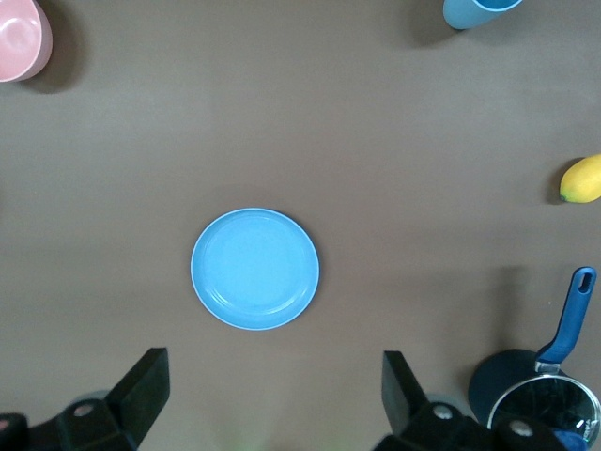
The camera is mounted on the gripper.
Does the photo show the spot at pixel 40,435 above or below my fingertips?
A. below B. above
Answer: A
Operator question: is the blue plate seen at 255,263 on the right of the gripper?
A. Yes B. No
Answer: B
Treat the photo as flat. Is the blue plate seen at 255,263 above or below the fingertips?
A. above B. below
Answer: A
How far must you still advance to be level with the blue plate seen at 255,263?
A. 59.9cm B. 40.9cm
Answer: B
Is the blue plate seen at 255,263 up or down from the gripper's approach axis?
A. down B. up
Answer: A
